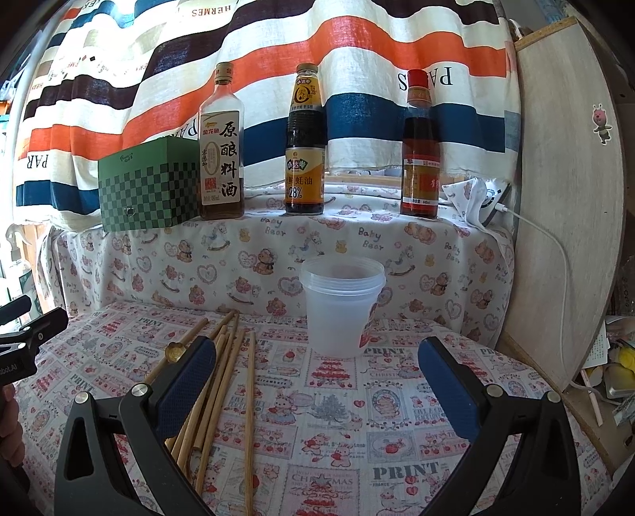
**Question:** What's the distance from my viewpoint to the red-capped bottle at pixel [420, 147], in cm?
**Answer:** Depth: 31.8cm.

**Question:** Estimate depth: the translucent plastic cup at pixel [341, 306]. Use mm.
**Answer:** The depth is 245mm.

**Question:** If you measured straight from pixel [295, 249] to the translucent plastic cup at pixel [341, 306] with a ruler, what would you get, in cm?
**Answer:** Looks like 11.7cm.

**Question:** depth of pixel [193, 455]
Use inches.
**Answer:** That's 5.3in.

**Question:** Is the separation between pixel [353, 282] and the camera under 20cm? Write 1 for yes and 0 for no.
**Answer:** 0

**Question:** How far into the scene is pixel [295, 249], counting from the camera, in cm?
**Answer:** It's 32.7cm away.

